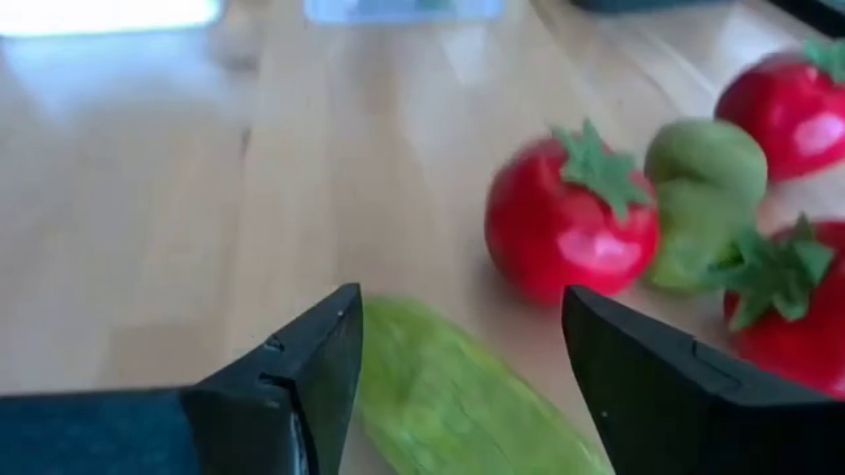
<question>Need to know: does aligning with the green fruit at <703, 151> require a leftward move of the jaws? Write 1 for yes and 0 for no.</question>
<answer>0</answer>
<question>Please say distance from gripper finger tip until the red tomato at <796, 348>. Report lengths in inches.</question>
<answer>4.6 in</answer>
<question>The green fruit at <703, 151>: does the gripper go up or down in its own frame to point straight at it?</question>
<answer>up</answer>
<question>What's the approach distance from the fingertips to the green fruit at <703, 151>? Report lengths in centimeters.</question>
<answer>11.3 cm</answer>
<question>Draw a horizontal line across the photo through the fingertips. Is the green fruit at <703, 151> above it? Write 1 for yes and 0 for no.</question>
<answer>1</answer>
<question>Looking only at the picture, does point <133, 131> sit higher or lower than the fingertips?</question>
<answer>higher</answer>
